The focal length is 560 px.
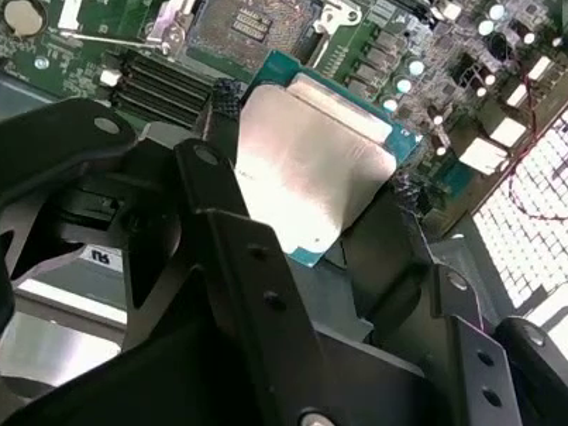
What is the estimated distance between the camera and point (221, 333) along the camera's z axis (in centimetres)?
7.5

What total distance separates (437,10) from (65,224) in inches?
9.62

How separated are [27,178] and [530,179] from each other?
0.28 m

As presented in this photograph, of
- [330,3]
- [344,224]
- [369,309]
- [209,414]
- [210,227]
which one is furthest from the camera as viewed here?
[330,3]

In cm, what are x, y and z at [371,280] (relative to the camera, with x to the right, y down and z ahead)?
(2.2, 1.7, 14.1)

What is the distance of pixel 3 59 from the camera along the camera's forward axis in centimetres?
31.1

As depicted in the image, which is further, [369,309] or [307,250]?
[307,250]

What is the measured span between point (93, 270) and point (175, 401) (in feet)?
0.62

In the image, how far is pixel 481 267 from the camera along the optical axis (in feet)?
1.02

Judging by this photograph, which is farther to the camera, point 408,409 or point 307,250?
point 307,250

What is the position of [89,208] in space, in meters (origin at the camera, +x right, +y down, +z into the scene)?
(-0.035, -0.001, 0.100)

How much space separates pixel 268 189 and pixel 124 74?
193 millimetres

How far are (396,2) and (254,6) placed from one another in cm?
7.5

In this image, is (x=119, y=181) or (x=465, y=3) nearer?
(x=119, y=181)

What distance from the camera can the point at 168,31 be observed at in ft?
0.97

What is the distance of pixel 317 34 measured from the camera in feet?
1.00

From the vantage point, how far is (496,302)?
0.29 metres

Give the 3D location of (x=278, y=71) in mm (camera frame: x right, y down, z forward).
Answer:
(-1, -34, 135)

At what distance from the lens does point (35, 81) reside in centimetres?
32.0

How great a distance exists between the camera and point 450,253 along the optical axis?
0.32 meters

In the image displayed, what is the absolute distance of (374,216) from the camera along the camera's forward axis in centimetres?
15.2

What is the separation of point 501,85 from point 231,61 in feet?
0.51

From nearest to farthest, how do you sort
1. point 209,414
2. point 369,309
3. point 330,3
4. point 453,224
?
point 209,414, point 369,309, point 330,3, point 453,224
